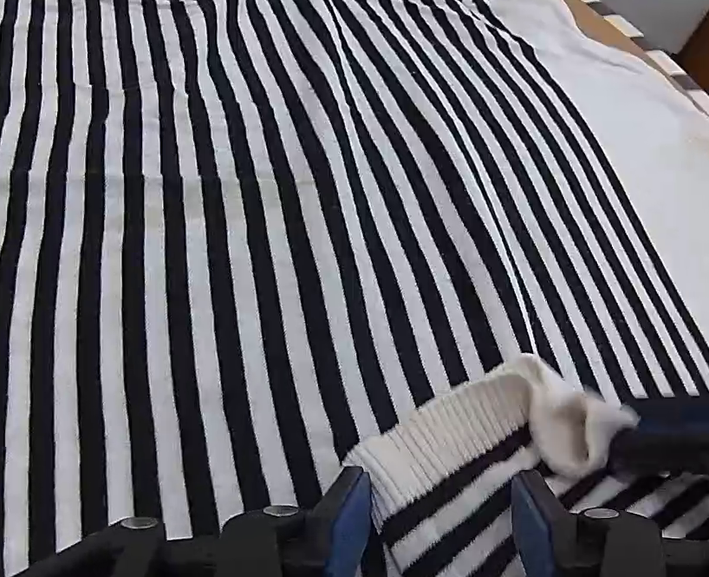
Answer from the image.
Question: How much further away from here is the point at (271, 126) than the point at (88, 222)?
Answer: 46 mm

Question: Work out how far the point at (198, 498) is from the camera's viewpoint.
Answer: 162 mm

Question: depth check: the point at (141, 76) vs the point at (403, 66), which is farther
Answer: the point at (403, 66)

